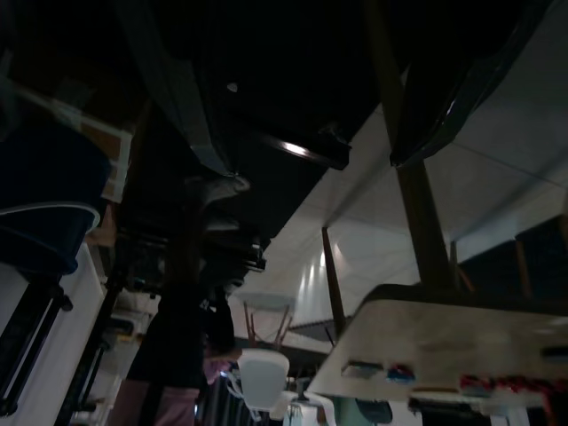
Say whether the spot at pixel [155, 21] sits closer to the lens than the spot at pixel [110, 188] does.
yes
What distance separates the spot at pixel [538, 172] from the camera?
131.2 centimeters
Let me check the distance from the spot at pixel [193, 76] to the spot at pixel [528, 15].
6.1 centimeters
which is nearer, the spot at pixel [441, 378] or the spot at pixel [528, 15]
the spot at pixel [528, 15]
